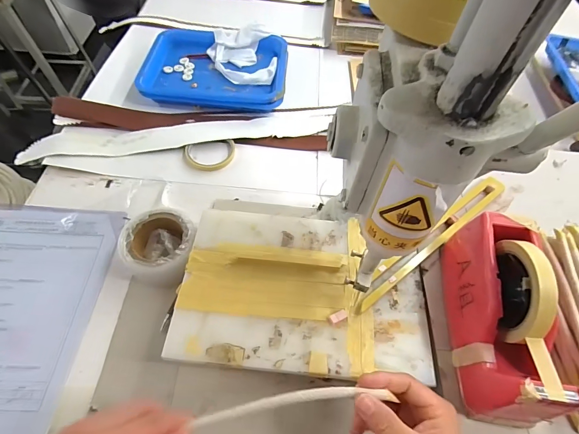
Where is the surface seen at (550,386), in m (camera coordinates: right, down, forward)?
(0.219, 0.142, 0.279)

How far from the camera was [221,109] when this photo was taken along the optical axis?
25.69 inches

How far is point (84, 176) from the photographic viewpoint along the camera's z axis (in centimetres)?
55.3

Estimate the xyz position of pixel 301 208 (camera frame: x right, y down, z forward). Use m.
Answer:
(0.019, -0.013, 0.543)

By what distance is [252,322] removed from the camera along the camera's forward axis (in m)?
0.39

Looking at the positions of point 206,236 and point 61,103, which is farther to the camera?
point 61,103

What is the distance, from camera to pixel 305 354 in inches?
14.53

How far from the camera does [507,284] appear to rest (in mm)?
340

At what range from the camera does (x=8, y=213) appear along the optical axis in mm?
505

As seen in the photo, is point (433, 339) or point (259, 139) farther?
point (259, 139)

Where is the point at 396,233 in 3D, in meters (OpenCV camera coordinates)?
(0.085, 0.013, 0.264)

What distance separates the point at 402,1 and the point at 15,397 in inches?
21.65

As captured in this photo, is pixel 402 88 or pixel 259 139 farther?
pixel 259 139

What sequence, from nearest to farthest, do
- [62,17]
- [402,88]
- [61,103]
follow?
[402,88], [61,103], [62,17]

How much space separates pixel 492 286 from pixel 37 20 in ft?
6.24

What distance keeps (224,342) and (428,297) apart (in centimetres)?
25.1

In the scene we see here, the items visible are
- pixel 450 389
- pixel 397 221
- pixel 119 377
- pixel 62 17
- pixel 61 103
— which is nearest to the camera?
pixel 397 221

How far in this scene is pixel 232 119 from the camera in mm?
646

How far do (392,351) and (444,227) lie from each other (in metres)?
0.19

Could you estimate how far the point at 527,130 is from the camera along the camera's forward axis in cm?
18.6

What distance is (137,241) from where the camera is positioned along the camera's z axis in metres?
0.46

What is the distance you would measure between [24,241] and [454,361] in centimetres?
59.1

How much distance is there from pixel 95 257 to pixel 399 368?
43.0 cm
